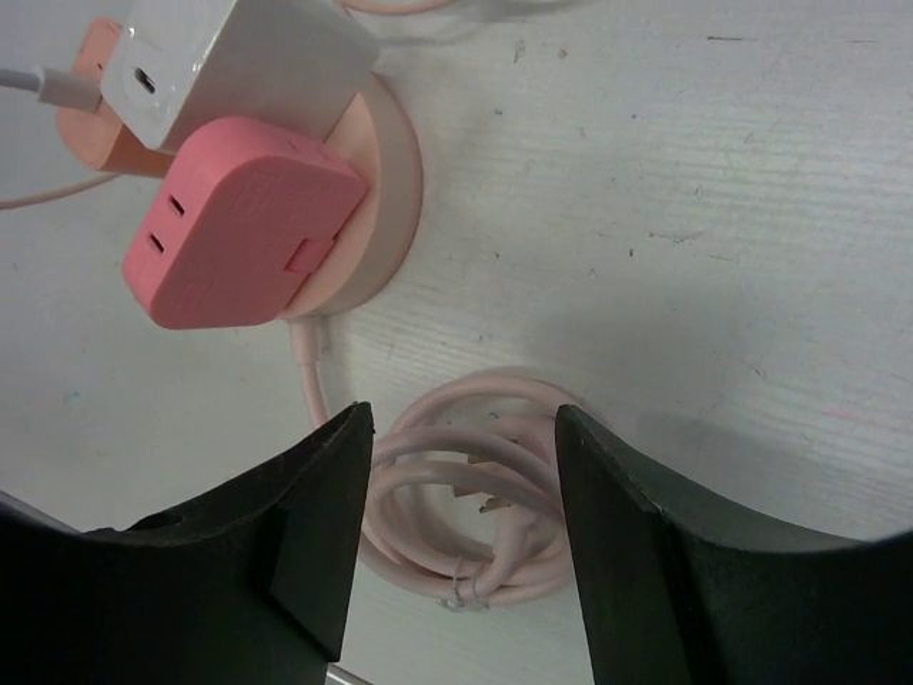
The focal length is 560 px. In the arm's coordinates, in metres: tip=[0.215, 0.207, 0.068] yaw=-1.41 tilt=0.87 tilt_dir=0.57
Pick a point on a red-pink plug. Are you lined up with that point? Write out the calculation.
Red-pink plug: pixel (254, 200)
Where the gripper would land if lowered vertically: (530, 387)
Error right in the picture ≈ -0.050 m
Error up in the picture ≈ 0.058 m
Picture right, in the arm's axes = (cos(yaw), sin(yaw)) = (cos(-1.41), sin(-1.41)) = (0.160, -0.987)
Picture up, in the arm's axes = (-sin(yaw), cos(yaw)) = (0.987, 0.160)
Move = error right × picture right + error up × picture up = -0.050 × (0.160, -0.987) + 0.058 × (0.987, 0.160) = (0.049, 0.059) m
New position = tip + move = (0.215, 0.207) + (0.049, 0.059) = (0.264, 0.266) m
Distance to move = √(0.049² + 0.059²) = 0.077 m
Lined up (within 0.02 m)? 0.077 ≥ 0.02, so no
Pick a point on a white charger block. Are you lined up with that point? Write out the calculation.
White charger block: pixel (283, 63)
Where the gripper would land if lowered vertically: (530, 387)
Error right in the picture ≈ -0.046 m
Error up in the picture ≈ 0.095 m
Picture right, in the arm's axes = (cos(yaw), sin(yaw)) = (cos(-1.41), sin(-1.41)) = (0.160, -0.987)
Picture up, in the arm's axes = (-sin(yaw), cos(yaw)) = (0.987, 0.160)
Move = error right × picture right + error up × picture up = -0.046 × (0.160, -0.987) + 0.095 × (0.987, 0.160) = (0.086, 0.061) m
New position = tip + move = (0.215, 0.207) + (0.086, 0.061) = (0.301, 0.268) m
Distance to move = √(0.086² + 0.061²) = 0.105 m
Lined up (within 0.02 m)? 0.105 ≥ 0.02, so no
